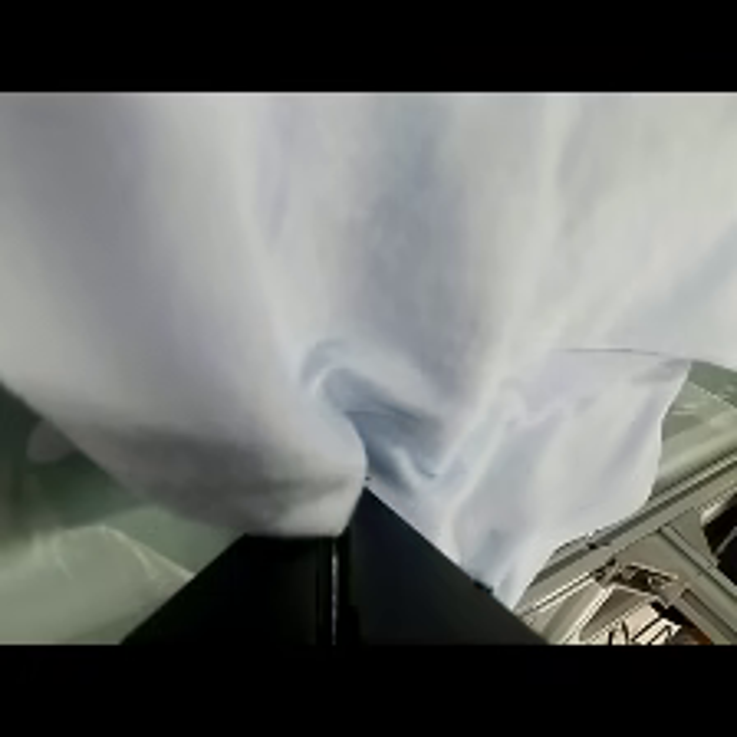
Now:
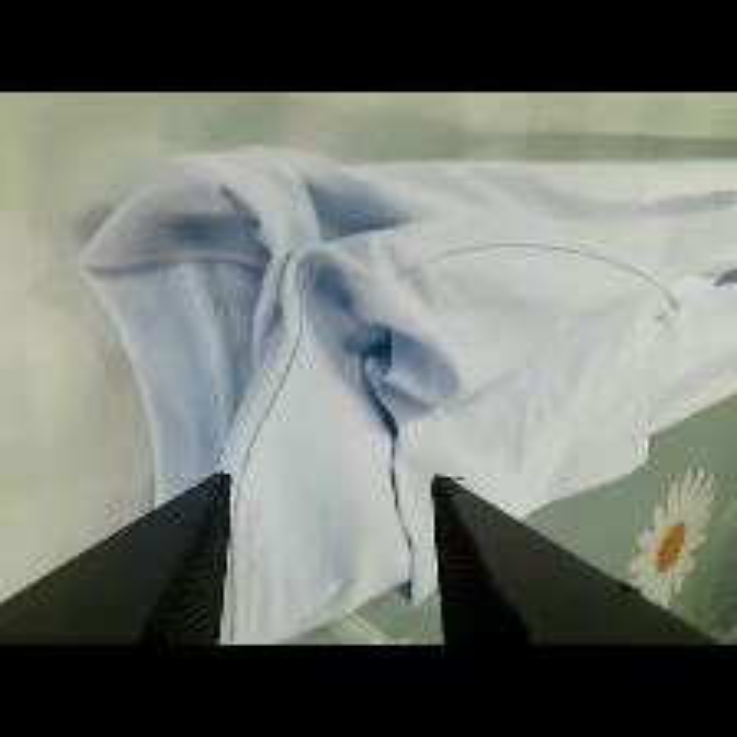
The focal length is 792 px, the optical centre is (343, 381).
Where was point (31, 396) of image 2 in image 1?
out of view
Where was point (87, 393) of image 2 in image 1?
out of view
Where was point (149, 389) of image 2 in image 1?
out of view
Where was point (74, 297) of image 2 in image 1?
out of view
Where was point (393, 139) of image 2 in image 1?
out of view
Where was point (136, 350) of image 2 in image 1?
out of view
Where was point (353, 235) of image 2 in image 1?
out of view
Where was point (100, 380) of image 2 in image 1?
out of view
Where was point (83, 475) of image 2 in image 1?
out of view
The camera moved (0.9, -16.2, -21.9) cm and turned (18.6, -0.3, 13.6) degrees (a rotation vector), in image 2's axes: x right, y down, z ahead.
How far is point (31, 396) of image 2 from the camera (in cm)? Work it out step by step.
Match in image 1: out of view, so can't triangulate
Depth by eye ≈ 20.5 cm
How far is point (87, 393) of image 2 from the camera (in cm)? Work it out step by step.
Match in image 1: out of view, so can't triangulate
Depth by eye ≈ 21.5 cm
